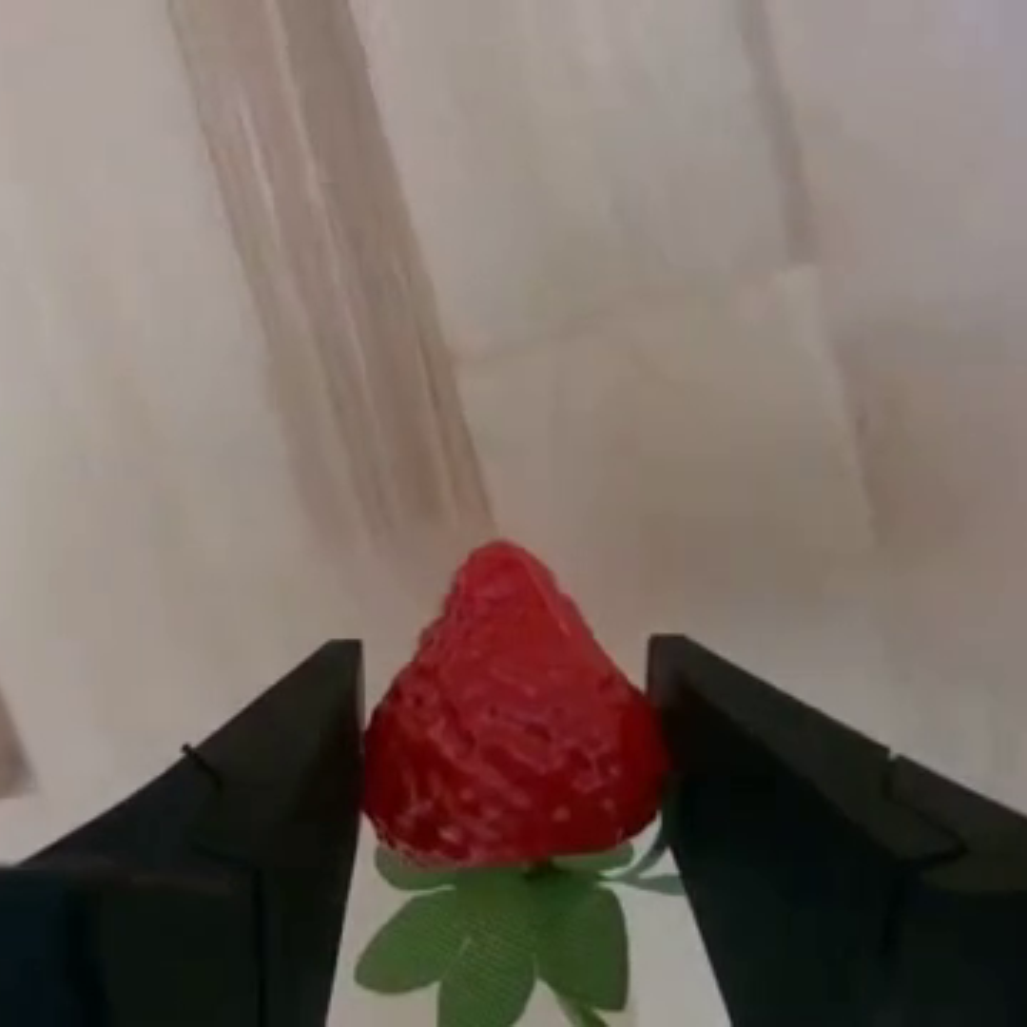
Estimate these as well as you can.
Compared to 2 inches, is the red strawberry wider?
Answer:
No
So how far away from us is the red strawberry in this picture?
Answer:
~3.5 inches
